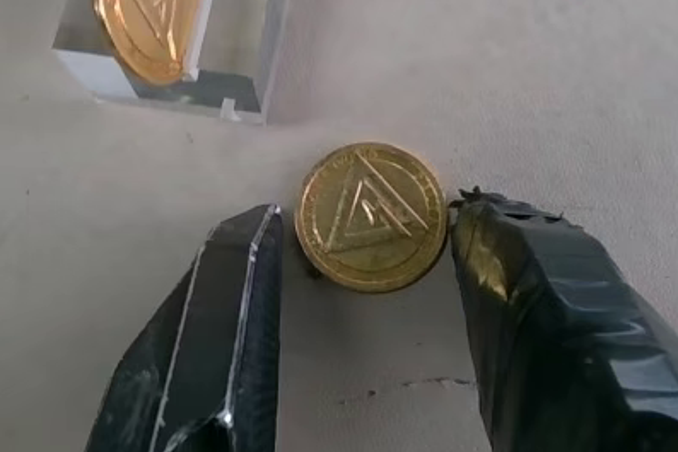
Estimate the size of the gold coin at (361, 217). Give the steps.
Real size ≈ 2.2 cm
Edge pixels: (296, 217), (446, 217)
Apparent size = 446 - 296 = 150 px
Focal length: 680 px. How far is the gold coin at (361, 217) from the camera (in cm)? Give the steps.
Distance = focal length · real size / apparent size = 680 · 2.2 / 150 = 10.0 cm
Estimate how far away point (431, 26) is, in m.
0.113
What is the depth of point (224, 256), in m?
0.078
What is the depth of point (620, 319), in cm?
6.5
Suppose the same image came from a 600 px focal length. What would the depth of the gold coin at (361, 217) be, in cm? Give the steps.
Distance = focal length · real size / apparent size = 600 · 2.2 / 150 = 8.8 cm
